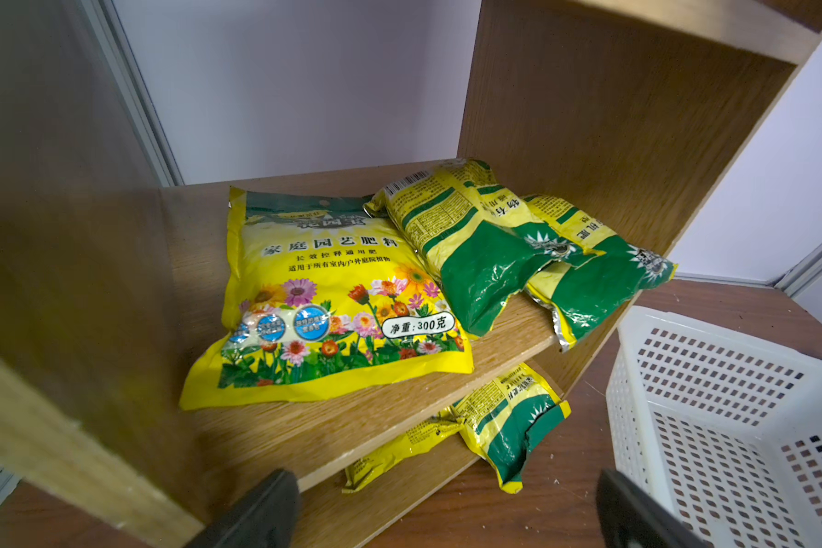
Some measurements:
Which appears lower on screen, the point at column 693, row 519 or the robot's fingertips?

the point at column 693, row 519

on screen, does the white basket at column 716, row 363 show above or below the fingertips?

above

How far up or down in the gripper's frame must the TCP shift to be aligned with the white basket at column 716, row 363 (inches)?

5.5 in down

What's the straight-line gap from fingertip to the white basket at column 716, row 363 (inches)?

15.9 in

